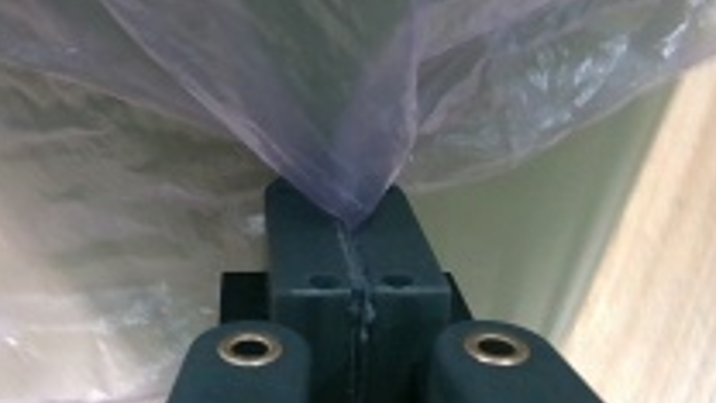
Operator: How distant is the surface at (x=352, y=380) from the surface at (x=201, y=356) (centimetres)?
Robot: 2
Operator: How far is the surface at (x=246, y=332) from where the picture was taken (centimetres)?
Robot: 8
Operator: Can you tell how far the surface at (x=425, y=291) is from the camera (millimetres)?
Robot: 87
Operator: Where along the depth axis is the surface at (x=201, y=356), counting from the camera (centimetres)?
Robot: 7
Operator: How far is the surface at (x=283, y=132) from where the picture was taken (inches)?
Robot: 5
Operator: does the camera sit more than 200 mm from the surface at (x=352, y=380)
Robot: no
